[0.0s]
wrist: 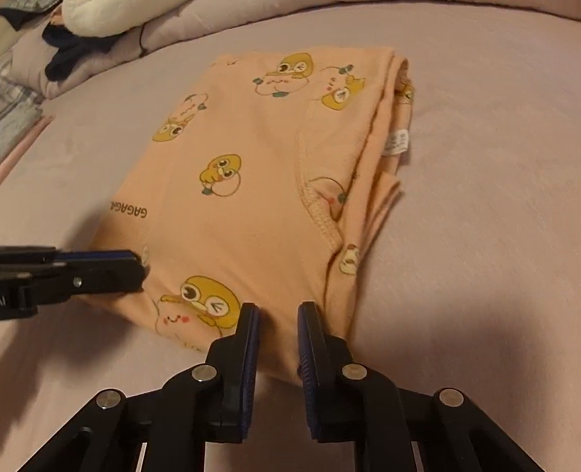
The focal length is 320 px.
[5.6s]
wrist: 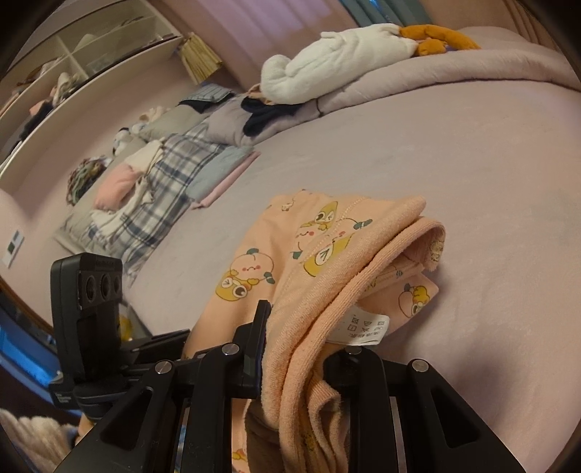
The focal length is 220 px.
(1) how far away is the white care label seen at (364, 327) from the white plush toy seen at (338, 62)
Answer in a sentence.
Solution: The segment joining the white plush toy seen at (338, 62) and the white care label seen at (364, 327) has a length of 62.9 cm.
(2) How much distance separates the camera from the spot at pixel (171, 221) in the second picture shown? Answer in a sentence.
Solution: From the lens, the spot at pixel (171, 221) in the second picture shown is about 71.8 cm away.
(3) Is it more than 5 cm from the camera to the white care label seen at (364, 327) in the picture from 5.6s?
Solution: yes
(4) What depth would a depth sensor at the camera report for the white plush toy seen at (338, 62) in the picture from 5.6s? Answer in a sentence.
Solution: The depth of the white plush toy seen at (338, 62) in the picture from 5.6s is 42.3 cm.
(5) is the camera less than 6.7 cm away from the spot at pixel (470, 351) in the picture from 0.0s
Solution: no
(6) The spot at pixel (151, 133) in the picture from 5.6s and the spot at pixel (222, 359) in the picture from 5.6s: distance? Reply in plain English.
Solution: Straight-line distance, the spot at pixel (151, 133) in the picture from 5.6s to the spot at pixel (222, 359) in the picture from 5.6s: 129.2 cm.
